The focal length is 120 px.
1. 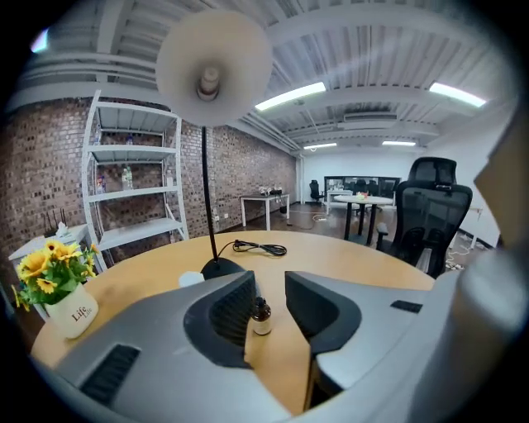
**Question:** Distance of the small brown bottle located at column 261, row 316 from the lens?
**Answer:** ~0.15 m

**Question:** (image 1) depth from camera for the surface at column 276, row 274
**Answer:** ~0.31 m

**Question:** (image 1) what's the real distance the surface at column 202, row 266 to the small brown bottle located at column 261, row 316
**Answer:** ~0.27 m

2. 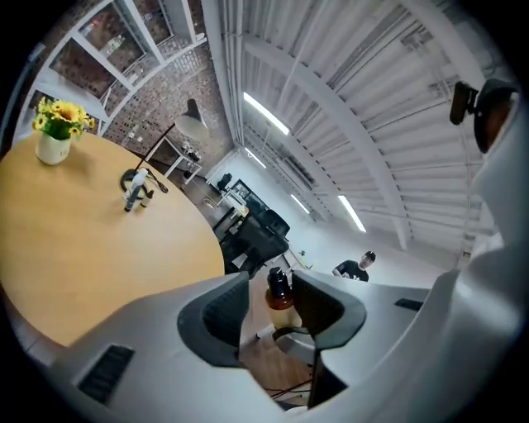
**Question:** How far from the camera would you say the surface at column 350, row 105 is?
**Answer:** ~1.28 m

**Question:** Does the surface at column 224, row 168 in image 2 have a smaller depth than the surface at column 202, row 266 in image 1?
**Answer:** No

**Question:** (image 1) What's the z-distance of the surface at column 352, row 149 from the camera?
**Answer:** ~4.35 m

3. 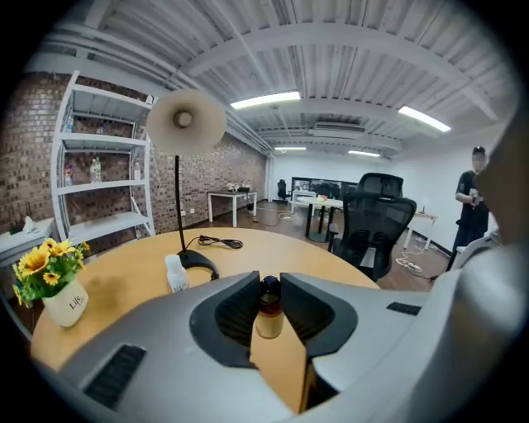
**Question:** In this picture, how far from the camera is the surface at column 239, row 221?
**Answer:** ~3.12 m

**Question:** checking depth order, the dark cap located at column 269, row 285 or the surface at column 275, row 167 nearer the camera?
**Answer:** The dark cap located at column 269, row 285

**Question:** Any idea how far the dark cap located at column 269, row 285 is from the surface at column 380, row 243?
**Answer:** ~1.03 m

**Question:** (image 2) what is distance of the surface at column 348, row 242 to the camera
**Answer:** ~3.54 m

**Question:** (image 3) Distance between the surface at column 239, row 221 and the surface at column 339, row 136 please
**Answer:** ~3.95 m

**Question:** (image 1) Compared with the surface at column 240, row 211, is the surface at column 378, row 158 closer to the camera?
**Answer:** No

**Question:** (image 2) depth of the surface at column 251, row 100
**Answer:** ~1.90 m

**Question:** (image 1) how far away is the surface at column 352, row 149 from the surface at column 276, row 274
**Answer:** ~5.98 m

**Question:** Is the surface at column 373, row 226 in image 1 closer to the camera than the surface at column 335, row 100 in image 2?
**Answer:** No

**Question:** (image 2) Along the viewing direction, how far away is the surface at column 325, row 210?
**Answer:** ~4.88 m

